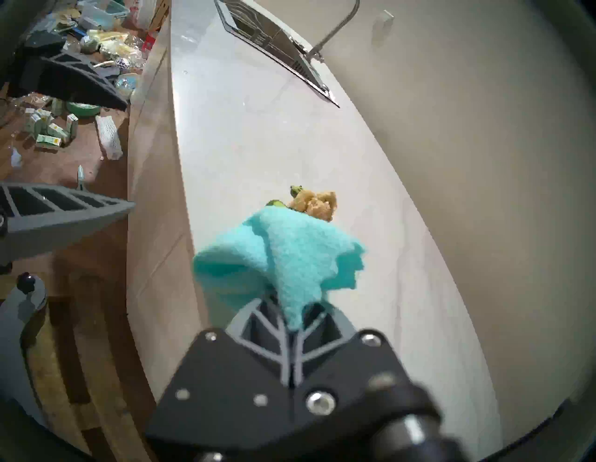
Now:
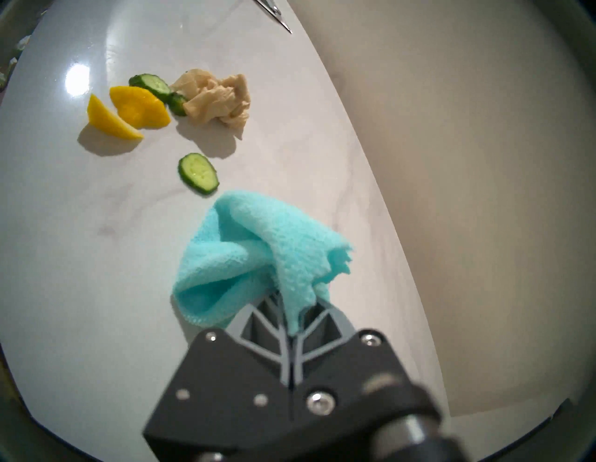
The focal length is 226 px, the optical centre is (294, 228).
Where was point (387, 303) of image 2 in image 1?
[448, 347]
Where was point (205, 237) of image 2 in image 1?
hidden
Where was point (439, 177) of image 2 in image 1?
[489, 217]
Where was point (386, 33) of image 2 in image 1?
[422, 87]
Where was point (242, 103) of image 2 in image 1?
[333, 209]
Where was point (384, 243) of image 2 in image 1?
[442, 290]
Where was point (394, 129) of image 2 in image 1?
[439, 176]
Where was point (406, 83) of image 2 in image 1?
[446, 132]
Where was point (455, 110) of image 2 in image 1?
[495, 152]
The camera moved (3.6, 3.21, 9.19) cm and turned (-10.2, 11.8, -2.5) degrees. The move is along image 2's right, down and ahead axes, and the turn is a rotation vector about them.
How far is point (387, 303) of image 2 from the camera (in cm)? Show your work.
In image 1: (448, 347)
Lens distortion: too large to triangulate
Depth by eye ~ 41.1 cm
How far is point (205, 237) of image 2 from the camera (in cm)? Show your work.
In image 1: hidden, so can't triangulate
Depth by eye ~ 13.1 cm
